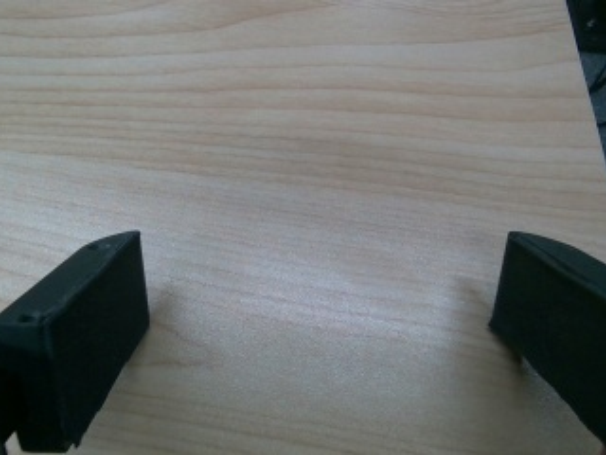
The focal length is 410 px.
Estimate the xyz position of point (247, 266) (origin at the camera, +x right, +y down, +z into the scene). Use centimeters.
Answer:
(-1.5, 1.0, 10.9)

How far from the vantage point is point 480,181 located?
125 millimetres

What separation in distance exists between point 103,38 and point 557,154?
0.160 m

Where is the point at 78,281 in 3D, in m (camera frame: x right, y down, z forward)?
(-0.038, 0.009, 0.067)

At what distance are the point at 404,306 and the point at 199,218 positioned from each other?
0.197 ft

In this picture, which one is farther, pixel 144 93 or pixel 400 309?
pixel 144 93

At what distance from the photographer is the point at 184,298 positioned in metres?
0.104

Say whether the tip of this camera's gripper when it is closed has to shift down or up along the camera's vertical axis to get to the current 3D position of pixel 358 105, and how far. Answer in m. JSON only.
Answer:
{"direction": "up", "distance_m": 0.049}

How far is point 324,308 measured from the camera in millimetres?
105

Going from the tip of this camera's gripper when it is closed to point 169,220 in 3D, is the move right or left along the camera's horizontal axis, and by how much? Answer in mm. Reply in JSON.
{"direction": "left", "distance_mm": 42}

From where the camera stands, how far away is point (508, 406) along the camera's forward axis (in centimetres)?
9.6

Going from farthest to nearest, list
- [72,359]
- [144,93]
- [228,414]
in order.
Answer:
[144,93], [228,414], [72,359]

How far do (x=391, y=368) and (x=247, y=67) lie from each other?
0.108 meters

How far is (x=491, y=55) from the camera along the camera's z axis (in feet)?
0.493

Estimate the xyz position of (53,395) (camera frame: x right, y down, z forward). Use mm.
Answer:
(-38, 25, 60)

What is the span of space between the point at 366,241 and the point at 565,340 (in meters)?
0.052

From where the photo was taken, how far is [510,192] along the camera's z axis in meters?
0.123

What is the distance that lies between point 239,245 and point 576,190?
10.0 cm

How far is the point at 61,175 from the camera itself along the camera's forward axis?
0.392ft

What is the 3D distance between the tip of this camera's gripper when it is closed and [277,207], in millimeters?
19

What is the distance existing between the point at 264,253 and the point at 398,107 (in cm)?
6.8

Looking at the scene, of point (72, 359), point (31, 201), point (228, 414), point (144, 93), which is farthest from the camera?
point (144, 93)

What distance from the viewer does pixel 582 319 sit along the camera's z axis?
7.0cm

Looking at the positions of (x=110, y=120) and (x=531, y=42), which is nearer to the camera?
(x=110, y=120)

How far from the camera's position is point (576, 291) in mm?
71

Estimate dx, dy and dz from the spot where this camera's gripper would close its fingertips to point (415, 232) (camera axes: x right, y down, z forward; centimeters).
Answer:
(2.7, -0.7, 0.3)

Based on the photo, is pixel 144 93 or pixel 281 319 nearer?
pixel 281 319
